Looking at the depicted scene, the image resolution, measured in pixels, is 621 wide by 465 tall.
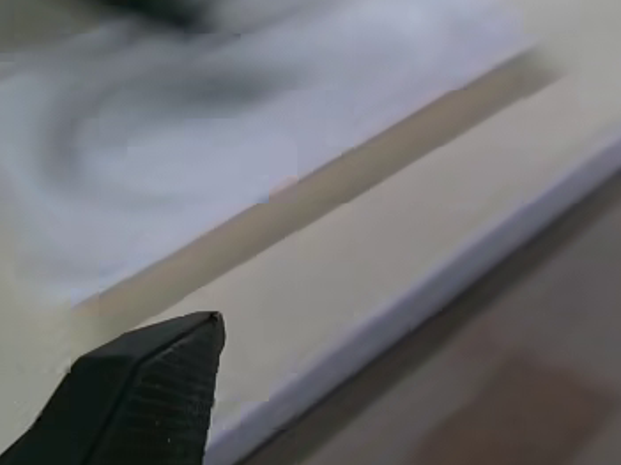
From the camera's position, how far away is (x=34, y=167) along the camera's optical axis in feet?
0.713

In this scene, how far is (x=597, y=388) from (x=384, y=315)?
5.7 cm

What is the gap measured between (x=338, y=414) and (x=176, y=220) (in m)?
0.076

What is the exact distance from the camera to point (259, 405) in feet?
0.550

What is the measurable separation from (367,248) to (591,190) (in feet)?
0.234

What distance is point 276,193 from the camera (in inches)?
8.25

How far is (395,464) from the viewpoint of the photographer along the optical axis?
0.156 m

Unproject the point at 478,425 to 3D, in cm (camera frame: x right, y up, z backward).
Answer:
(4.0, -4.6, -16.1)

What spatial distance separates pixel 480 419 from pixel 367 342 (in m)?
0.035

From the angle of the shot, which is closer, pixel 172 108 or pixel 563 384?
pixel 563 384

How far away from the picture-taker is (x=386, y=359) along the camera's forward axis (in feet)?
0.568

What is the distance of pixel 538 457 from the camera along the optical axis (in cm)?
15.5

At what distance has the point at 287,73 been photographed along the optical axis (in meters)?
0.240

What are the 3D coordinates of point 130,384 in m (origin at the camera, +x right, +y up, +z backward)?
(-0.018, -0.016, -0.073)

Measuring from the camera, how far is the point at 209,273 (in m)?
0.194

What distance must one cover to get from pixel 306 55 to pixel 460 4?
0.063 meters

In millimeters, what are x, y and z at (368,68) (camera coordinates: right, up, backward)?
(20, 56, -241)

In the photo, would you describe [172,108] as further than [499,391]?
Yes

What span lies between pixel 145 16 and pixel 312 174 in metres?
0.075

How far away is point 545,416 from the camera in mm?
161
